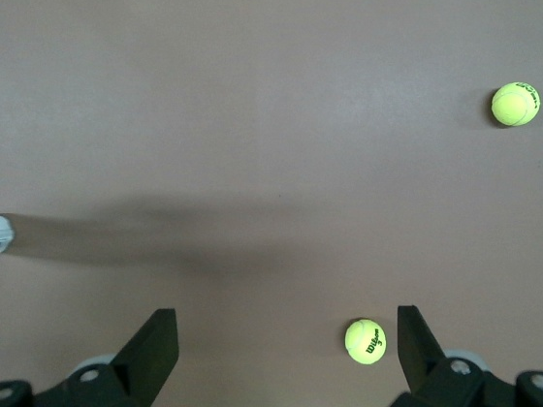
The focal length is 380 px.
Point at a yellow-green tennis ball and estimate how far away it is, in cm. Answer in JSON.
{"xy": [516, 102], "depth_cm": 55.7}
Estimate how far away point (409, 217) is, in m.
0.636
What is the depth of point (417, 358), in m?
0.122
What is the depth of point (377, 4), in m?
0.605
